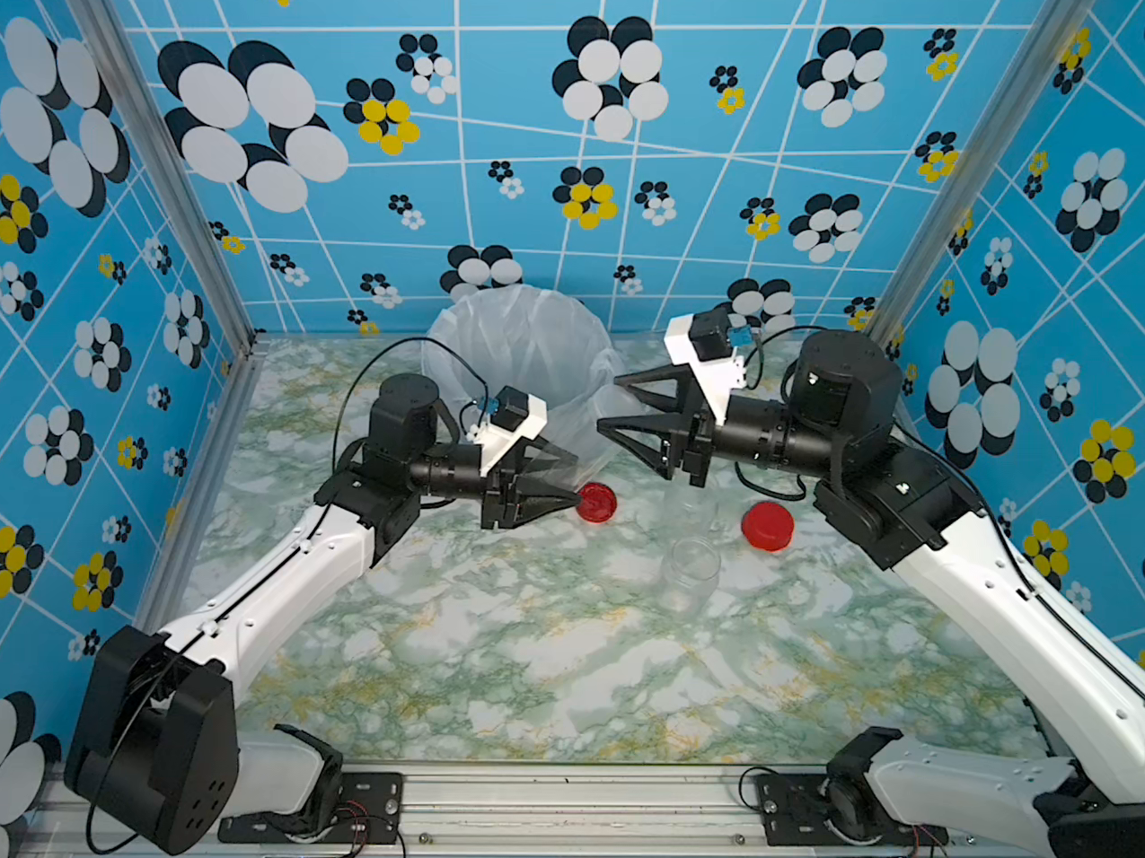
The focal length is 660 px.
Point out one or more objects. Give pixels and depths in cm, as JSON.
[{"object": "aluminium front frame rail", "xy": [466, 837], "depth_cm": 74.1}]
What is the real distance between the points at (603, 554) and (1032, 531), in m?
0.578
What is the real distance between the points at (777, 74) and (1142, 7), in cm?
37.8
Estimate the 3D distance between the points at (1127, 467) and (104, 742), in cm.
102.3
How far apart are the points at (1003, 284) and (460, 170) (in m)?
0.808
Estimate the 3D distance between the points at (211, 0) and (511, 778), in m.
1.026
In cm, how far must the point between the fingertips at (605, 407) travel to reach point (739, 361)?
13.2
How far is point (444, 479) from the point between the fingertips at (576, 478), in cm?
14.2
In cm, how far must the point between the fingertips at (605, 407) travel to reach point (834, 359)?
20.1
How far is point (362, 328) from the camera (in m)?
1.259
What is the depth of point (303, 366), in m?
1.194
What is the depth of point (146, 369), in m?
0.960
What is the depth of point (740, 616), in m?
0.896
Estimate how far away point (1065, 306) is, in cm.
84.6
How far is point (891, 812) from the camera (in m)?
0.622
